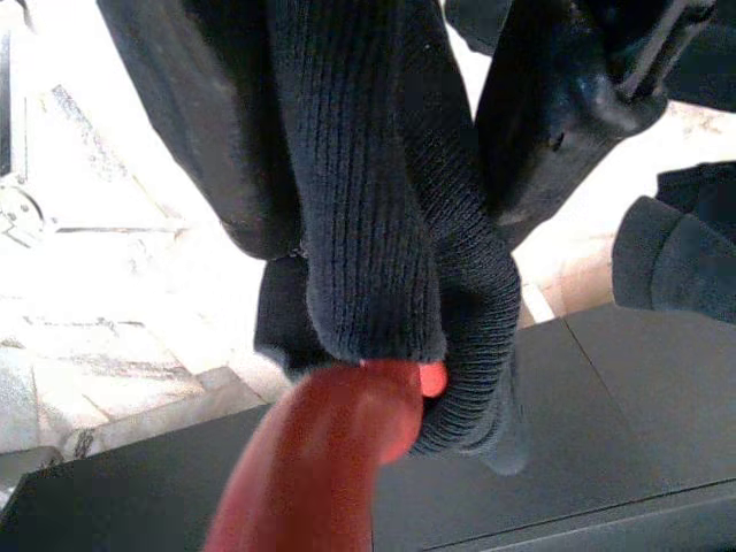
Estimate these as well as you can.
As seen in the photo, which lies farther from the camera: the spot at pixel (98, 128) or the spot at pixel (217, 145)? Answer: The spot at pixel (98, 128)
Does the gap between the lens and the spot at pixel (144, 202) exceed 300 millimeters? Yes or no? Answer: Yes
Which one is deeper in the image, the spot at pixel (35, 358) or the spot at pixel (450, 173)? Answer: The spot at pixel (35, 358)
How much farther away does the spot at pixel (61, 372) sit than the spot at pixel (474, 370), in millimetres? Answer: About 1017 millimeters
How far are the spot at pixel (450, 173) and the spot at pixel (474, 370) from each other, in millimetres? Answer: About 35 millimeters
Give an estimate of the distance between the spot at pixel (61, 372) and the spot at pixel (35, 358). Report lengths in millimetres. Answer: About 64 millimeters
Not the pixel distance, the real one: how far is the spot at pixel (98, 128) from the spot at pixel (217, 145), in millimetres? Answer: About 876 millimeters
